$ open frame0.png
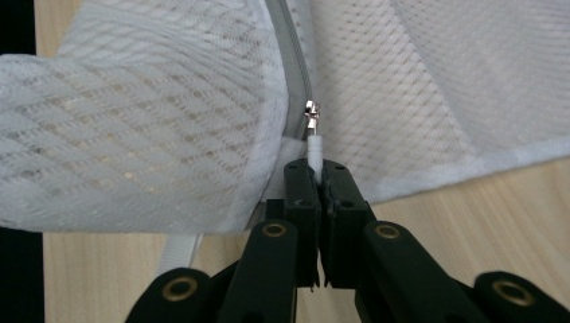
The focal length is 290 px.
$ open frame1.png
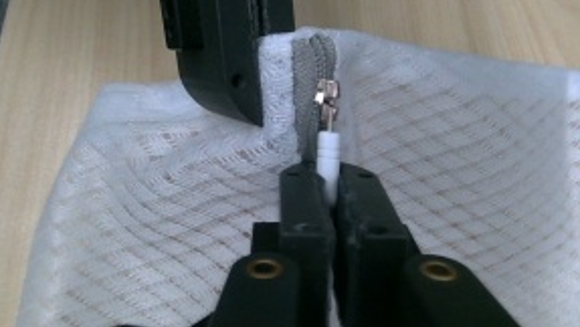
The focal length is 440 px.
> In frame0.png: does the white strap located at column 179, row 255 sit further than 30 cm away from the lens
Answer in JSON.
{"answer": false}
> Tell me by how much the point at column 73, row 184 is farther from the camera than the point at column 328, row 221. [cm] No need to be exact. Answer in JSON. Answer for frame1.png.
{"answer_cm": 7}
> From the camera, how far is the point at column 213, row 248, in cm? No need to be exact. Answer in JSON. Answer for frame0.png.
{"answer_cm": 14}
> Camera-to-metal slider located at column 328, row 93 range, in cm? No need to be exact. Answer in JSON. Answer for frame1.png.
{"answer_cm": 10}
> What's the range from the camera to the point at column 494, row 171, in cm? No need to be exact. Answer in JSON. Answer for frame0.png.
{"answer_cm": 15}
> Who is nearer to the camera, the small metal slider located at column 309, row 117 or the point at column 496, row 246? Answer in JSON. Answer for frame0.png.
{"answer": "small metal slider located at column 309, row 117"}
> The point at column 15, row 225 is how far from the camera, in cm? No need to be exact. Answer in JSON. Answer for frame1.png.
{"answer_cm": 14}
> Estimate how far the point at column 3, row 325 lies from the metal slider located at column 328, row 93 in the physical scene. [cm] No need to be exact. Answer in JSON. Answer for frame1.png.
{"answer_cm": 12}
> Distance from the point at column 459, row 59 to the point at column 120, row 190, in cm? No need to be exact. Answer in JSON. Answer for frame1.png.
{"answer_cm": 14}
